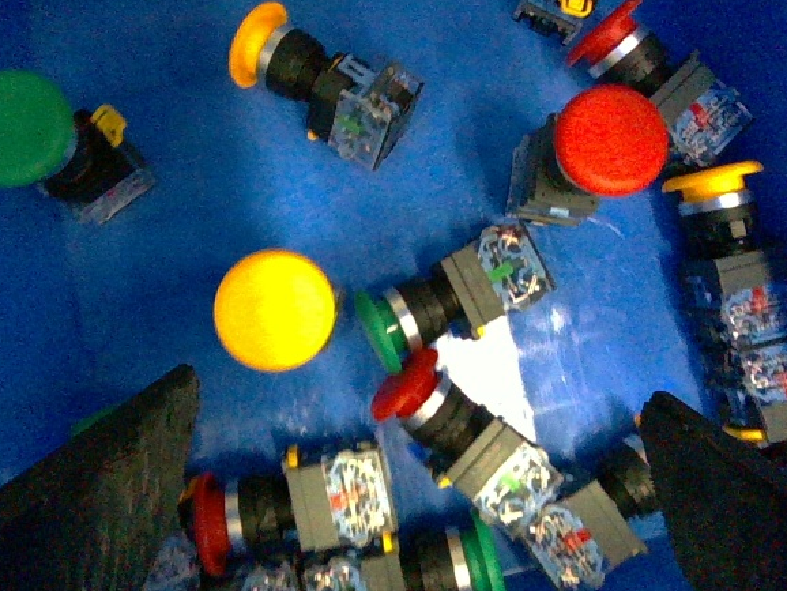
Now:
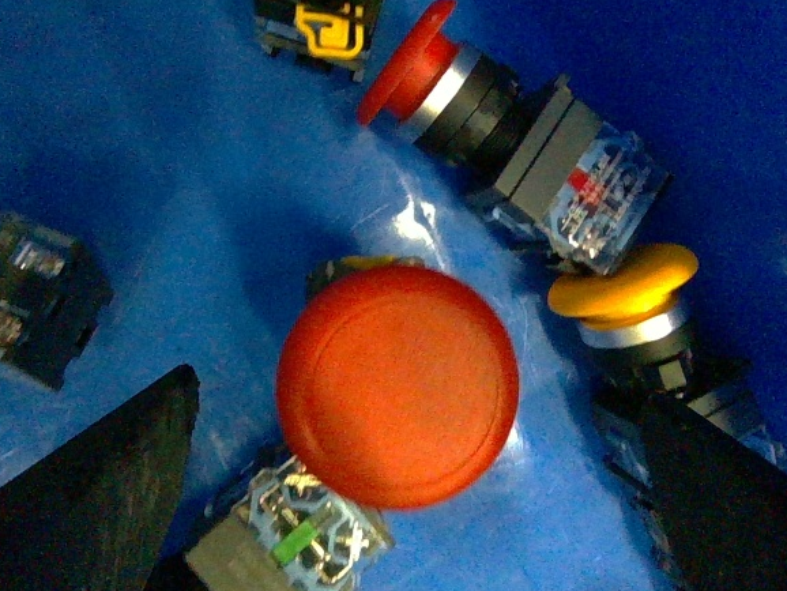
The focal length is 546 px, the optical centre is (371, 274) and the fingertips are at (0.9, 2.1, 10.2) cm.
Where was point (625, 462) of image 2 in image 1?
[697, 297]
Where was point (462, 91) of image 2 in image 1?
[635, 49]
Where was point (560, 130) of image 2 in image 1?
[689, 79]
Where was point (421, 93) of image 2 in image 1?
[611, 47]
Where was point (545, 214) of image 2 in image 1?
[673, 124]
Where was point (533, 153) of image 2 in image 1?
[671, 89]
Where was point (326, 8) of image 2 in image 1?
out of view
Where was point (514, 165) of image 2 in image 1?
[657, 95]
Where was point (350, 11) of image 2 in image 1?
out of view
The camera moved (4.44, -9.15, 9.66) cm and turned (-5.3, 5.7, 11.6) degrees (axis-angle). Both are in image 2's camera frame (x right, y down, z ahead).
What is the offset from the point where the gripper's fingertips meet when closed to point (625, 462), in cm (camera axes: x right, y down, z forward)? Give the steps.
Match in image 1: (697, 297)
Lens distortion: small
Corrected for the turn = (697, 297) rotated by (5.3, -5.7, -11.6) degrees = (622, 189)
Disparity in y = 189 - 462 = -273 px
Pixels from centre = 189 - 274 = -85 px
Depth = (focal length * move down - pixels from centre * move ahead) / disparity = (546 * (-9.15) - (-85) * 9.66) / (-273) = (-4995.9 - (-821.1)) / (-273) = -4174.8 / (-273) = 15.3 cm
Right of the camera = (x - centre x) * depth / focal length = (625 - 371) * 15.3 / 546 = 7.1 cm
Down from the camera = (y - centre y) * depth / focal length = (462 - 274) * 15.3 / 546 = 5.3 cm
Offset = (right, down, depth) - fingertips = (7.1, 5.3, 15.3) - (0.9, 2.1, 10.2) = (6.2, 3.2, 5.1) cm
If I closed now, would that point be between the fingertips? no
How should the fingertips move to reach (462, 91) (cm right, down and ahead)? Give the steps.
Match in image 1: (635, 49)
Lens distortion: small
Corrected for the turn = (635, 49) rotated by (5.3, -5.7, -11.6) degrees = (527, -47)
Disparity in y = -47 - 91 = -138 px
Pixels from centre = -47 - 274 = -321 px
Depth = (focal length * move down - pixels from centre * move ahead) / disparity = (546 * (-9.15) - (-321) * 9.66) / (-138) = (-4995.9 - (-3100.86)) / (-138) = -1895.04 / (-138) = 13.7 cm
Right of the camera = (x - centre x) * depth / focal length = (462 - 371) * 13.7 / 546 = 2.3 cm
Down from the camera = (y - centre y) * depth / focal length = (91 - 274) * 13.7 / 546 = -4.6 cm
Offset = (right, down, depth) - fingertips = (2.3, -4.6, 13.7) - (0.9, 2.1, 10.2) = (1.4, -6.7, 3.5) cm
If I closed now, would that point be between the fingertips? no
